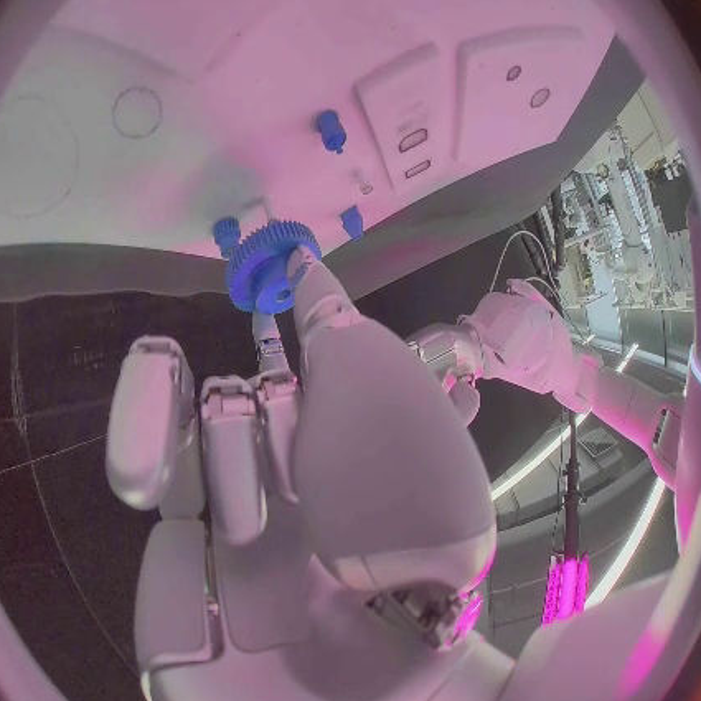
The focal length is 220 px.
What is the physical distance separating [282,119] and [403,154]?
0.327ft

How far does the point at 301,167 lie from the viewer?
136mm

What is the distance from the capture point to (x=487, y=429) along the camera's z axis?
3.197 feet

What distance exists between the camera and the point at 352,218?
0.211 m

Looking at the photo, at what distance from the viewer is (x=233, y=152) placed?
0.324ft

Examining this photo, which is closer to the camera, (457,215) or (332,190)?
(332,190)

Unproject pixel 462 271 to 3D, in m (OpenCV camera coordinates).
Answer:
(0.328, -0.182, 0.593)

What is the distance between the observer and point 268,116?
0.089 meters

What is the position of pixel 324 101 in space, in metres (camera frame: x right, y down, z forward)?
(-0.011, -0.111, 0.094)

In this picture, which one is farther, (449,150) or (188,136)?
(449,150)

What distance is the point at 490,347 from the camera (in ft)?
0.746

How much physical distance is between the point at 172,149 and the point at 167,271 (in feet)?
0.390

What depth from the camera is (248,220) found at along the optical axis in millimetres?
160

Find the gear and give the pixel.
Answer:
(269, 269)

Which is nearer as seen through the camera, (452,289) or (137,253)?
(137,253)

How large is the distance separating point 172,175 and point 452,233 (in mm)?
469

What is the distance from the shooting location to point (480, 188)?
255 millimetres

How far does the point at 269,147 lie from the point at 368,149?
2.95 inches
